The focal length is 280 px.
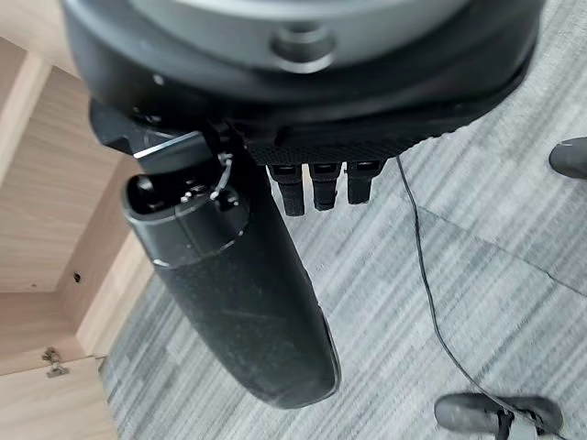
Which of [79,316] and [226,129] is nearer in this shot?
[226,129]

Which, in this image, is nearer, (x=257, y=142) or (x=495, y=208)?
(x=257, y=142)

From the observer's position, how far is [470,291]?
1.706ft

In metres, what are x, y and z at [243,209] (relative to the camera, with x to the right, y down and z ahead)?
(-0.011, -0.005, 0.063)

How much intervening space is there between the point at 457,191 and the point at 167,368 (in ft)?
2.93

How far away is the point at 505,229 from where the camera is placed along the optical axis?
50.9cm

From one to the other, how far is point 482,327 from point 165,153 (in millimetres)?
609

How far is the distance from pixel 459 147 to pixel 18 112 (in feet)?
2.66

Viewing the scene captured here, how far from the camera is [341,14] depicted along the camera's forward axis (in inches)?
1.51

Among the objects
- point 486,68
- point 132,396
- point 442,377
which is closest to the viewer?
point 486,68

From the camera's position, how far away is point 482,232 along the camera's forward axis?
1.723ft

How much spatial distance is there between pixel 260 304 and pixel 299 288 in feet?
0.04

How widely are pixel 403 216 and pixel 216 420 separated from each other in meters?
0.69

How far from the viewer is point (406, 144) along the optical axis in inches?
2.71

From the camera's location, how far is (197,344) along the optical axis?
2.586 ft

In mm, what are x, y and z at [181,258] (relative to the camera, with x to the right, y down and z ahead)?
(-25, 6, 61)

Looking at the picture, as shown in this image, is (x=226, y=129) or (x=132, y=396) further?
(x=132, y=396)

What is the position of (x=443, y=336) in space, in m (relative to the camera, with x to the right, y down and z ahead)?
(0.284, 0.201, 0.529)

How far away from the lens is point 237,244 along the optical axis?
6.4 centimetres

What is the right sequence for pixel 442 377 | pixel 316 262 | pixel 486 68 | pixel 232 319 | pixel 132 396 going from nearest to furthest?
pixel 486 68 < pixel 232 319 < pixel 442 377 < pixel 316 262 < pixel 132 396

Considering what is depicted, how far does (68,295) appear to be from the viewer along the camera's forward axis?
97.4 centimetres

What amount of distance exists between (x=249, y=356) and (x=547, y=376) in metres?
0.61

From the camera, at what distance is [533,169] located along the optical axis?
0.50 meters
